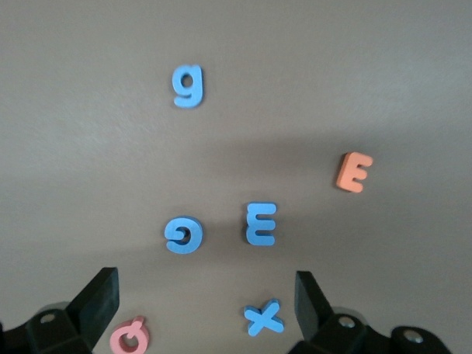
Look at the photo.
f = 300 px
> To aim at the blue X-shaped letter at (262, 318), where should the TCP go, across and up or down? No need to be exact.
right 4 centimetres / down 8 centimetres
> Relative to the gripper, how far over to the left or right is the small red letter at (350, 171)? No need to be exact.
right 11 centimetres
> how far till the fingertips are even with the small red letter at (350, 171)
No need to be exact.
9 centimetres
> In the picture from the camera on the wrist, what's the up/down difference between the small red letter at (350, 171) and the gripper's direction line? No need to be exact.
up 5 centimetres
